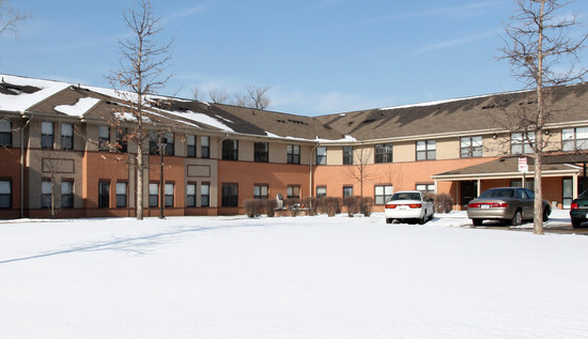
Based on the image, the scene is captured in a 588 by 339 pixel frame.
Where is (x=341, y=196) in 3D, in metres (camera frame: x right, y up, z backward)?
(3.54, -2.07, -53.71)

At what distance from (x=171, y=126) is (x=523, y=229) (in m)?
19.8

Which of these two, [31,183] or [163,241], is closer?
[163,241]

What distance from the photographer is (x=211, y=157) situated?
150 ft

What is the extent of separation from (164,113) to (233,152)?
7976 millimetres

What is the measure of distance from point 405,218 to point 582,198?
698cm

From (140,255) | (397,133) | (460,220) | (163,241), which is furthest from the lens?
(397,133)

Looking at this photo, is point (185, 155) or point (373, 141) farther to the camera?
point (373, 141)

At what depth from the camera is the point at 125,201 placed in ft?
131

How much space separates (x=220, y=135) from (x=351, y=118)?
18.0 meters

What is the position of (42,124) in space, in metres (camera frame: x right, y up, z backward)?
(-13.88, 2.47, -36.01)

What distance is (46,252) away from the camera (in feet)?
44.9

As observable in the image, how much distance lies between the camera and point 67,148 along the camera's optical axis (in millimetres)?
37213

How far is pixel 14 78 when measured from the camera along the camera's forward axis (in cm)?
4086

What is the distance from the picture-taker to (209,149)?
4553cm

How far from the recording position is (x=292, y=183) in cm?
5244

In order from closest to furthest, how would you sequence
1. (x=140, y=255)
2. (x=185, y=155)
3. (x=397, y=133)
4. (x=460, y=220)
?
(x=140, y=255), (x=460, y=220), (x=185, y=155), (x=397, y=133)

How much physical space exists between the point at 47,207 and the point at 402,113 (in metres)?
30.9

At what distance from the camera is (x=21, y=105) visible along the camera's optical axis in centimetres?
3593

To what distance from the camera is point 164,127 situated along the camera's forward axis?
3655cm

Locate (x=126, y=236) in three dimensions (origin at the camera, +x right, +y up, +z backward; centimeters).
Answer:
(-455, -183, -1800)

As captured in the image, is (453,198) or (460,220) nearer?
(460,220)

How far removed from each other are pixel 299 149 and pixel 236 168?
7437 millimetres
